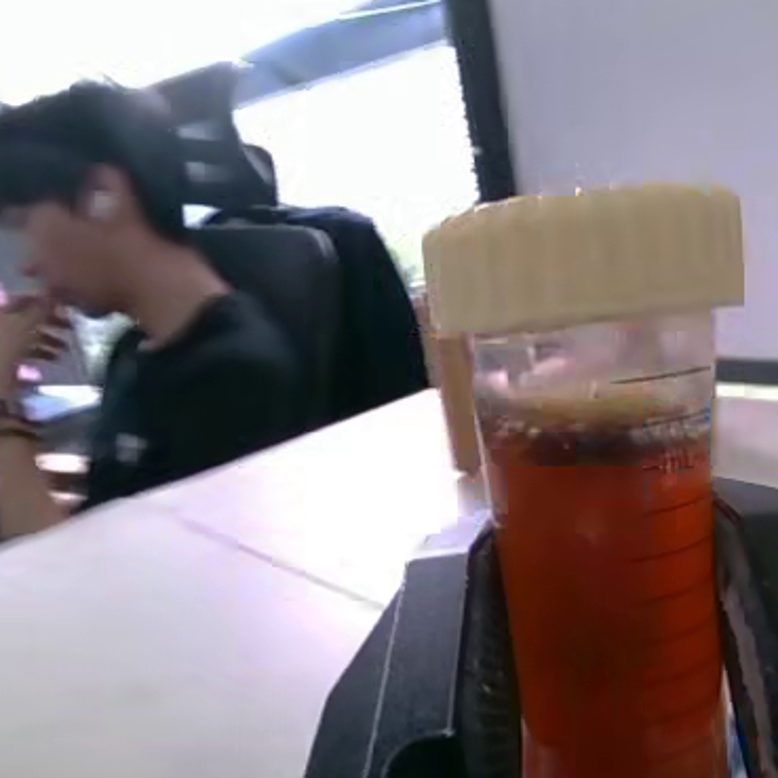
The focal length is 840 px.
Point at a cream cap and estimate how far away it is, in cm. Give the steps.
Position in the image: (656, 247)
Opposite edges: (426, 276), (740, 238)
Apparent size = sqrt((740 - 426)**2 + (276 - 238)**2) = 316 px
Real size ~ 3.0 cm
Depth = focal length * real size / apparent size = 840 * 3.0 / 316 = 8.0 cm
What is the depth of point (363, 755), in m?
0.07
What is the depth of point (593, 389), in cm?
7.8
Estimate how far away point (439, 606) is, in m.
0.08
